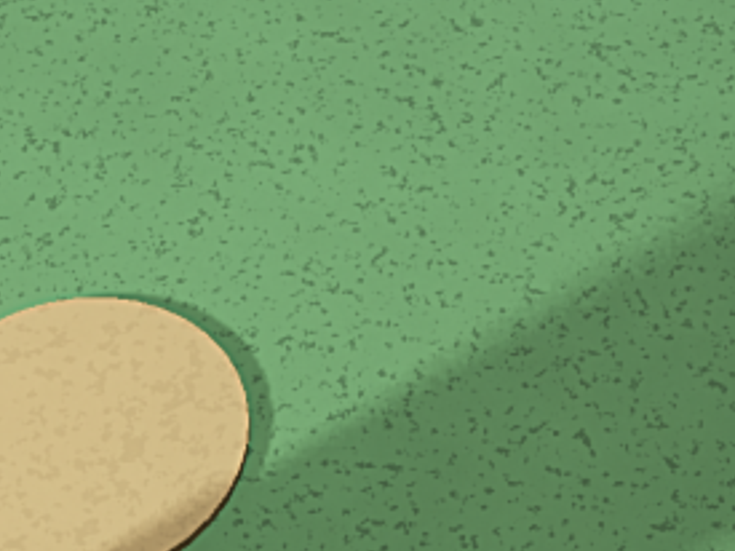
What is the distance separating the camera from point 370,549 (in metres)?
0.601

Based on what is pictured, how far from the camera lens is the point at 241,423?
24.68 inches

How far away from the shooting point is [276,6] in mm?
737

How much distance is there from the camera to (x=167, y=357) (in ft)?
2.113
